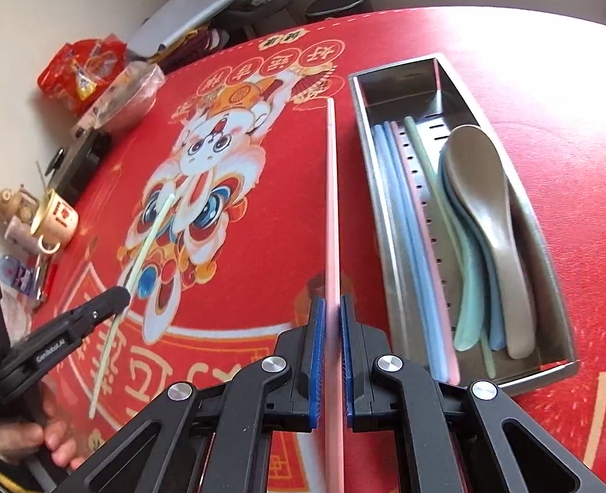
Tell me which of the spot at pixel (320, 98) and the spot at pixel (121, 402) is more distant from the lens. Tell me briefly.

My answer is the spot at pixel (320, 98).

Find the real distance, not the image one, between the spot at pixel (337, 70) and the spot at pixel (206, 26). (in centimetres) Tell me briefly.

It's about 74.2cm.

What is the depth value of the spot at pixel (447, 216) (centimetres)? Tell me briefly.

The camera is 19.3cm from the spot at pixel (447, 216).

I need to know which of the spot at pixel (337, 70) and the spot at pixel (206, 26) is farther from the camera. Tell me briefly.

The spot at pixel (206, 26).

